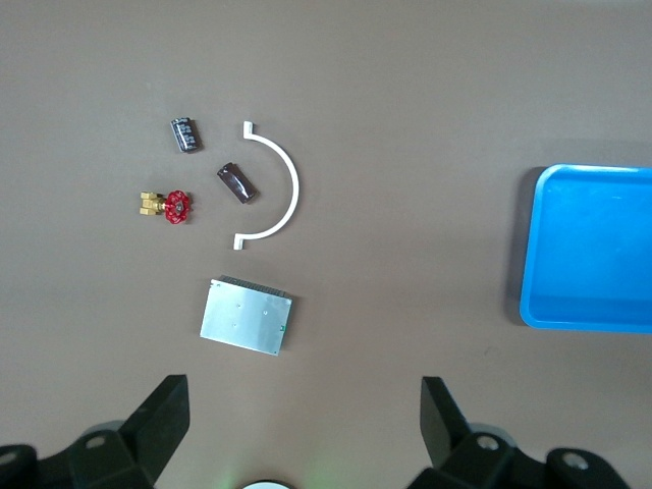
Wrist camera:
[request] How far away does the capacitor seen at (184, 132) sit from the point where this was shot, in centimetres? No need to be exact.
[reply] Roughly 59 centimetres.
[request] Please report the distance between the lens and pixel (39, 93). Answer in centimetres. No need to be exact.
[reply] 61 centimetres from the camera.
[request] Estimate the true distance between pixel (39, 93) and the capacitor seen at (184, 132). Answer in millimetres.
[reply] Roughly 241 millimetres.
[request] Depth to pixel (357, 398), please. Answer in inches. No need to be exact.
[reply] The camera is 27 inches from pixel (357, 398).
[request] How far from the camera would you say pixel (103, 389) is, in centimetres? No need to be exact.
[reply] Estimated at 68 centimetres.
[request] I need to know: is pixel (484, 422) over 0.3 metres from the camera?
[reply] yes
